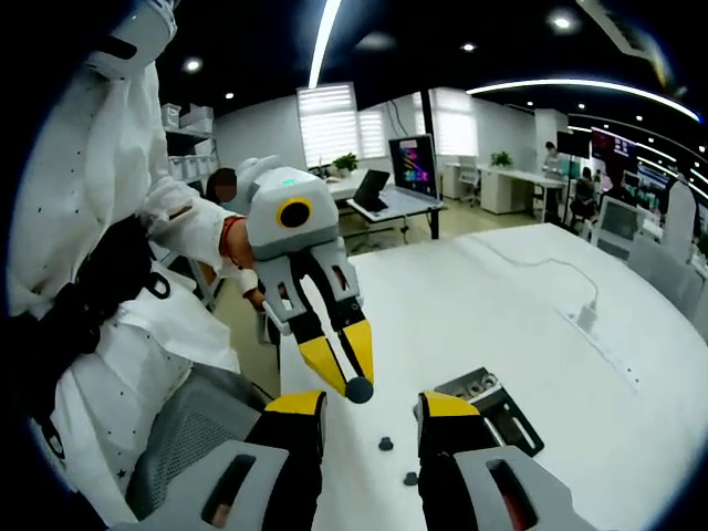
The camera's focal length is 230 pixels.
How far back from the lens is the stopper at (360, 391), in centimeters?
14 cm
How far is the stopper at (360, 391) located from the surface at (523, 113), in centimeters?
647 cm
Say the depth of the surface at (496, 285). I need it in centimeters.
50 cm
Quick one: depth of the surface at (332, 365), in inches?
6 in
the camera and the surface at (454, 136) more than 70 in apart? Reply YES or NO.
YES
